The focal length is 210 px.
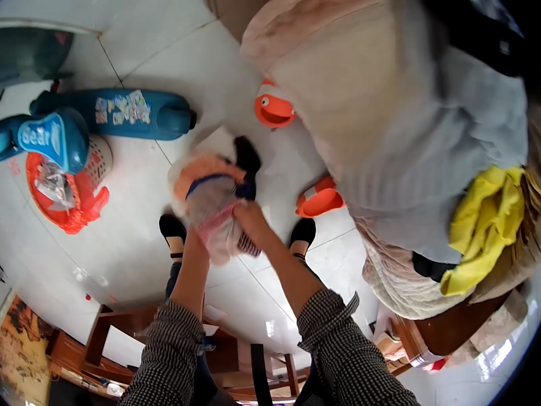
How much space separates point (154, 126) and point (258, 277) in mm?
655

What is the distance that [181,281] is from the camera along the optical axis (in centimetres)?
33.3

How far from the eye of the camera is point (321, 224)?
68.3cm

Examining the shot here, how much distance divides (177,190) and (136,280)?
587mm

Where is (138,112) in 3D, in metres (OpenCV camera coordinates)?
(-0.308, -0.215, 0.384)

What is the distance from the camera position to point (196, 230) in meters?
0.355

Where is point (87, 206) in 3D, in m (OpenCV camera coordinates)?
(-0.410, 0.013, 0.336)

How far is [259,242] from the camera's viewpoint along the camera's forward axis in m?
0.360

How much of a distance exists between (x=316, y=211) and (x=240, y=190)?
324 mm

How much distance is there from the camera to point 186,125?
39.6 cm

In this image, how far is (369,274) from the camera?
0.594 metres

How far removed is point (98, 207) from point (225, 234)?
0.334 meters

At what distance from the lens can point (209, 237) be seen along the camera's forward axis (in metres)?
0.357

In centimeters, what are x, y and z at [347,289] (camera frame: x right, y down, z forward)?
(42.8, 47.0, 101.4)

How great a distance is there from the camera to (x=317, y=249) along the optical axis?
76.7 centimetres

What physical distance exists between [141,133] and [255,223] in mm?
360

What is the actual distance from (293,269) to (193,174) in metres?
0.240

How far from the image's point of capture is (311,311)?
0.284 metres
